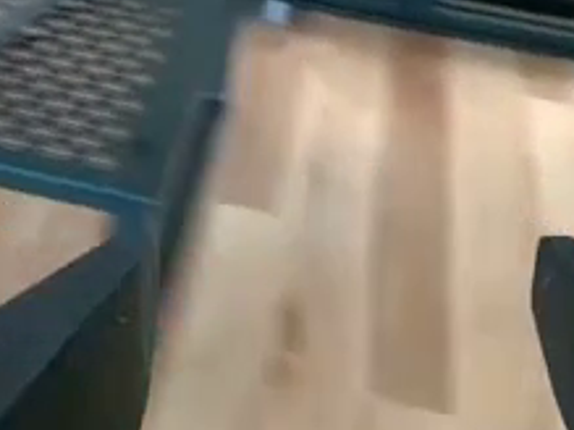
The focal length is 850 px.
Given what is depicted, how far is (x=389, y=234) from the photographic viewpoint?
48.5cm

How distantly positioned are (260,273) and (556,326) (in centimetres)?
35.6

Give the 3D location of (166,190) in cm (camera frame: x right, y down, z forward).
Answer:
(-4.3, -0.9, 30.1)

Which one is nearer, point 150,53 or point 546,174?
point 150,53

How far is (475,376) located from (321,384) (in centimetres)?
7.9

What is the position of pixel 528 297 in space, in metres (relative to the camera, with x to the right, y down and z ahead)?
(0.130, 0.044, 0.467)

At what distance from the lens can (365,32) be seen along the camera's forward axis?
2.026 feet

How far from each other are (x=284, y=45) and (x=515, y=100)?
0.541ft

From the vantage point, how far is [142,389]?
102 millimetres

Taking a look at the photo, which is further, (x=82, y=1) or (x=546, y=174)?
(x=546, y=174)

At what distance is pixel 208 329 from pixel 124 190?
0.486ft

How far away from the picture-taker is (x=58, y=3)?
35.4 centimetres

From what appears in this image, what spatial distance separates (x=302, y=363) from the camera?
42.0 centimetres

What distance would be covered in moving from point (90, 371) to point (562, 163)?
0.509 m

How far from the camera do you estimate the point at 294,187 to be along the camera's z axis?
0.501 metres

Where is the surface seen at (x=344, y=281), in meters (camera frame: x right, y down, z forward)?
(0.030, 0.035, 0.458)

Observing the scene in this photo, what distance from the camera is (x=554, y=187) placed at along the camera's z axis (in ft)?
1.746

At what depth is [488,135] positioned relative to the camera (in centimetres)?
55.8

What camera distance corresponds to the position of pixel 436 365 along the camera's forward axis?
0.429 meters

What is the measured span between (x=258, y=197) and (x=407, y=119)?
12.8cm
